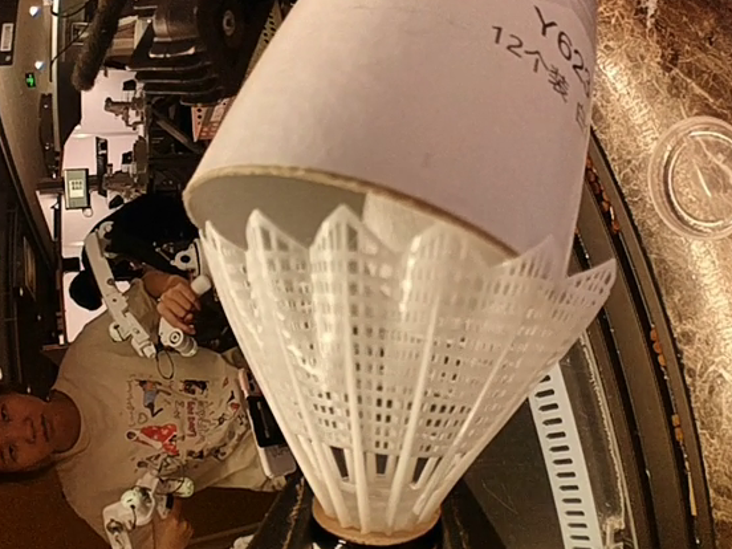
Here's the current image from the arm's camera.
pixel <633, 60> z-depth: 22.1 centimeters.
pixel <199, 51> z-depth: 9.3 centimeters.
pixel <5, 273> z-depth: 398.5 centimeters.
